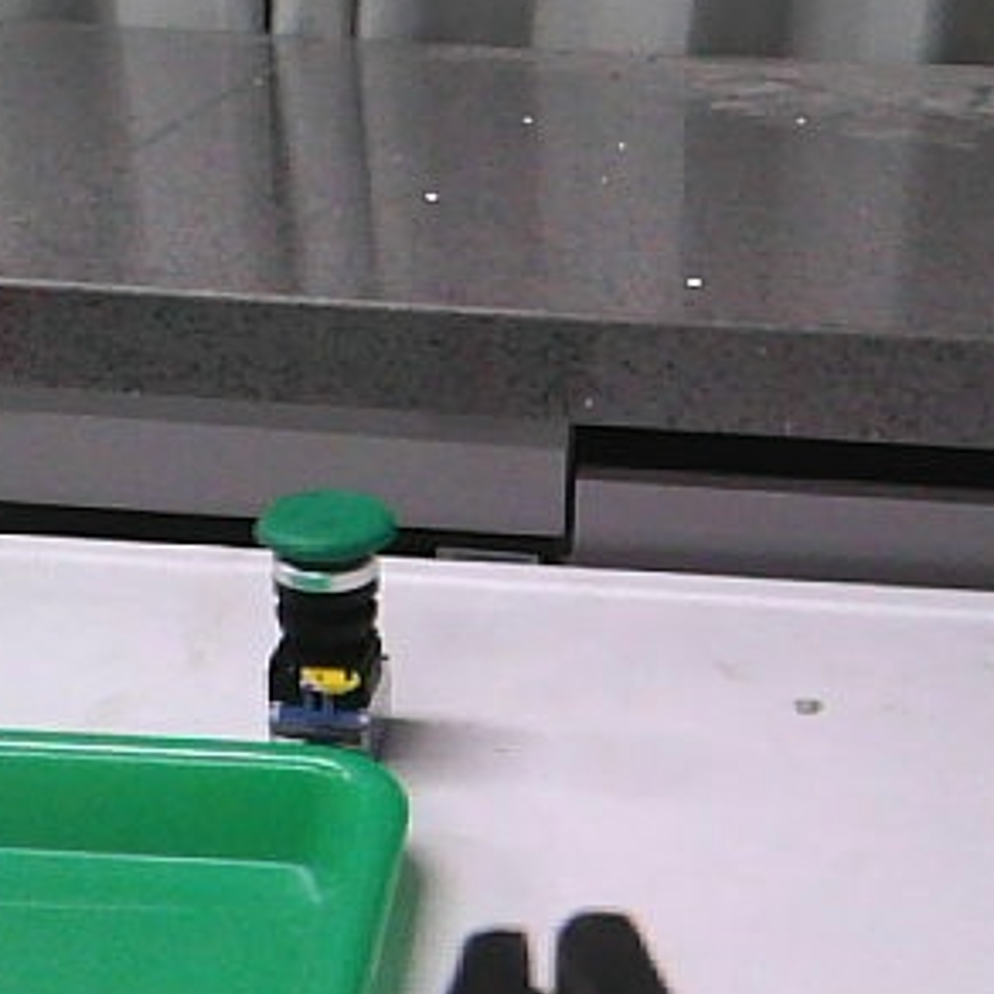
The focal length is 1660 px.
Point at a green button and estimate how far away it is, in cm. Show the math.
Position in the image: (318, 529)
Edges: (257, 527), (396, 527)
Apparent span = 396 − 257 = 139 px
Actual span ≈ 3.8 cm
Depth = focal length × actual span ÷ apparent span = 1660 × 3.8 ÷ 139 = 45.4 cm
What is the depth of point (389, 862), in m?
0.41
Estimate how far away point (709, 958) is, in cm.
42.0
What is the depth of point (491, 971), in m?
0.10
